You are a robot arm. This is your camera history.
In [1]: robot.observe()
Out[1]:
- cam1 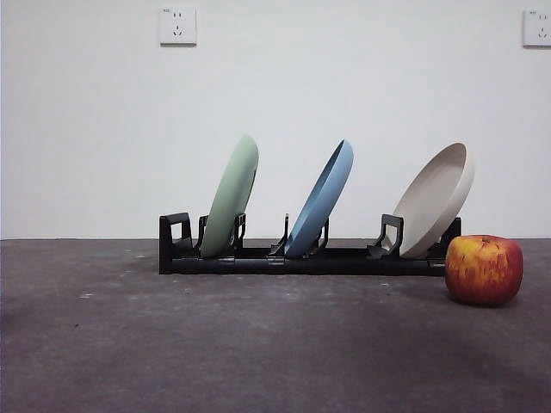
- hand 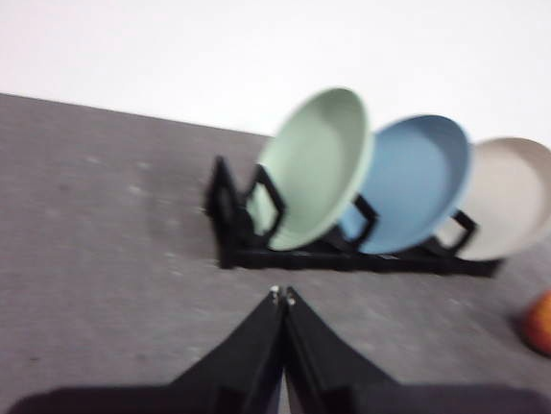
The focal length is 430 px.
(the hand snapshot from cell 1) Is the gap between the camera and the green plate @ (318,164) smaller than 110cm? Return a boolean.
true
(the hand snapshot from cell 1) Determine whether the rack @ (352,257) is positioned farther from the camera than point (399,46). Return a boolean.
false
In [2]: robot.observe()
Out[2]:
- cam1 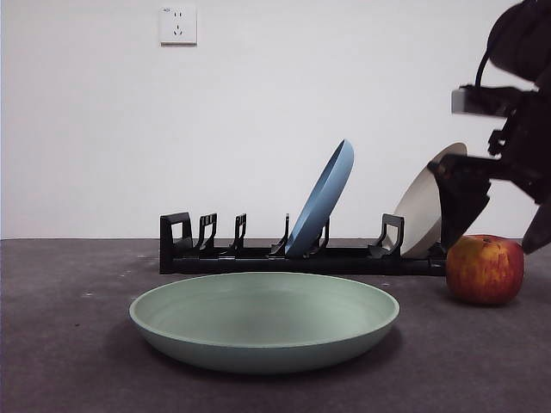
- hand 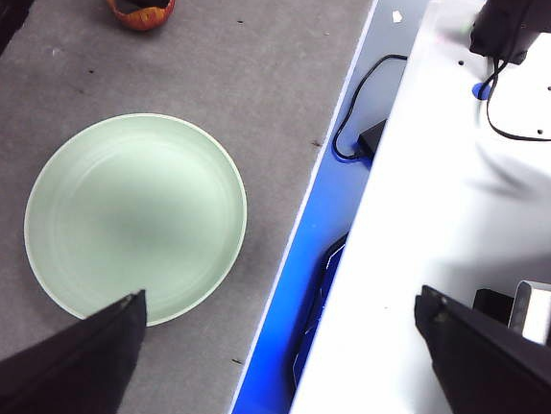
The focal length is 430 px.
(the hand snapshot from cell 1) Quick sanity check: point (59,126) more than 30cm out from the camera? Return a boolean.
true
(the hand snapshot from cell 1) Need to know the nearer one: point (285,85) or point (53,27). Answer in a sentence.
From the camera's viewpoint, the closer of point (285,85) and point (53,27) is point (53,27).
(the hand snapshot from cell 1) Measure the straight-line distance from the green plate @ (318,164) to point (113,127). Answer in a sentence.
A string stretched from the green plate @ (318,164) to point (113,127) would measure 37.0cm.
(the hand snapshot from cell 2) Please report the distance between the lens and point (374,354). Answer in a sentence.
Looking through the camera, point (374,354) is about 38.5cm away.
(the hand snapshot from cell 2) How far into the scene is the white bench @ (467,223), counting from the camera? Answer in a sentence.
From the look of it, the white bench @ (467,223) is 41.2cm from the camera.
